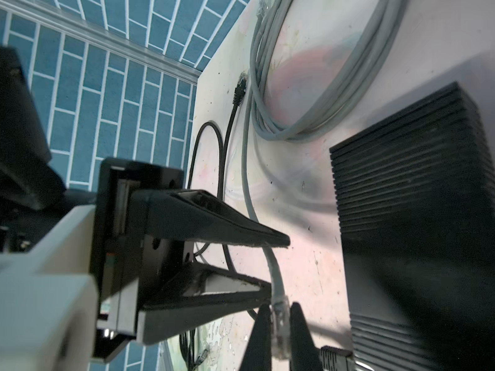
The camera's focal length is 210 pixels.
Would pushing the switch seen at (426, 209) to the left, as seen from the camera, move it toward the plug seen at (279, 334)? Answer: Yes.
Turn this picture upside down. Is the plug seen at (279, 334) then on the left or right of the switch seen at (426, 209)? Answer: Right.
Which fits the blank to make this true, closer to or farther from: 'the switch seen at (426, 209) is ___ the camera than the loose coil seen at (296, 96)'? Answer: Closer to.
Which of the plug seen at (279, 334) or the loose coil seen at (296, 96) would a wiper moving downward from the image's top border reach sooner? Answer: The loose coil.
